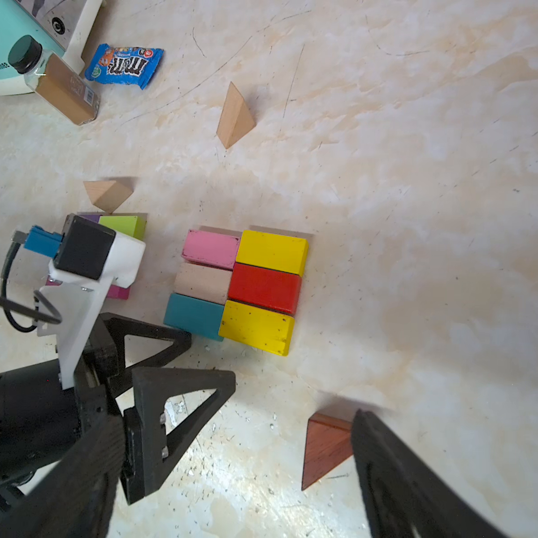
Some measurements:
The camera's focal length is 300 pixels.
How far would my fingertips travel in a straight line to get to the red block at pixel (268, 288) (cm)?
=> about 17.3 centimetres
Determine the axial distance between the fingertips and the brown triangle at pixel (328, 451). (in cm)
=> about 6.5 centimetres
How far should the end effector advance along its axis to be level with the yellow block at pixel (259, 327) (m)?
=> about 0.143 metres
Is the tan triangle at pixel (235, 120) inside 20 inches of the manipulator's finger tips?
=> yes
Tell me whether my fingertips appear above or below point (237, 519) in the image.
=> above
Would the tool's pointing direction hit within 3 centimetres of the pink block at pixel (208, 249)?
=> no
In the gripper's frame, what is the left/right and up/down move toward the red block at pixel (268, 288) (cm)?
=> right by 2.7 centimetres / down by 5.2 centimetres
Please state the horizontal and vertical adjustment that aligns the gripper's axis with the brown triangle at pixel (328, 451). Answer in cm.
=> right by 6.1 centimetres / down by 11.0 centimetres
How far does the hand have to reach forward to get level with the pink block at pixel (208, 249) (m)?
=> about 0.207 metres
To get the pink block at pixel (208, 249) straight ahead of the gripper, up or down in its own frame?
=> down
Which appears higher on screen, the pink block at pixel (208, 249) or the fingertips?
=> the pink block at pixel (208, 249)
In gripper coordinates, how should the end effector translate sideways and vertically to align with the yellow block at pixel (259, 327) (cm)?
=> right by 1.9 centimetres / down by 7.6 centimetres
